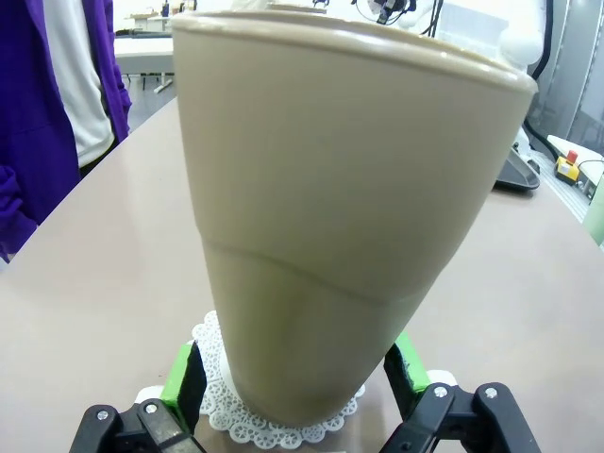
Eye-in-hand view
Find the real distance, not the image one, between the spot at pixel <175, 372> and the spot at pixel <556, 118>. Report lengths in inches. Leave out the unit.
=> 134.9
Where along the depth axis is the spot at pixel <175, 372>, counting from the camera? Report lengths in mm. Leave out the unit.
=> 111
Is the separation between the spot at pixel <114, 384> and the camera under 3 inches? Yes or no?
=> no
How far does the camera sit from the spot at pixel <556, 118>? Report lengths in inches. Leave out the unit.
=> 91.4
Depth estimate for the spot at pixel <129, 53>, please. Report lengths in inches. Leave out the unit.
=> 36.1
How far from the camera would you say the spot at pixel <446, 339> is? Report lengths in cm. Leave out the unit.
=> 19.2
